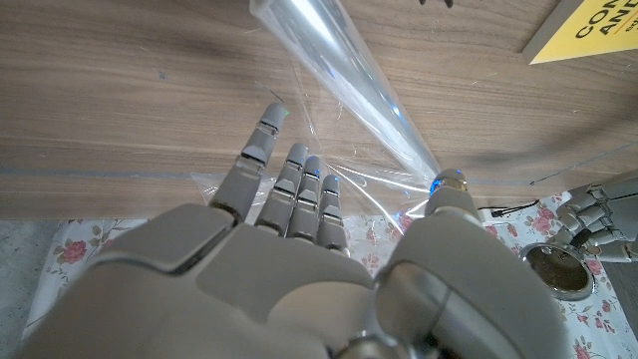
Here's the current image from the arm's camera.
Relative to the camera, the spot at (162, 54) sits at a depth of 18.7 centimetres.
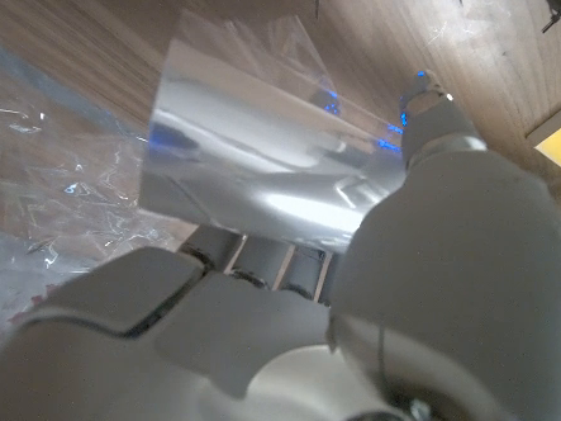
Relative to the camera, the spot at (69, 270) sits at a depth of 46.0 centimetres.
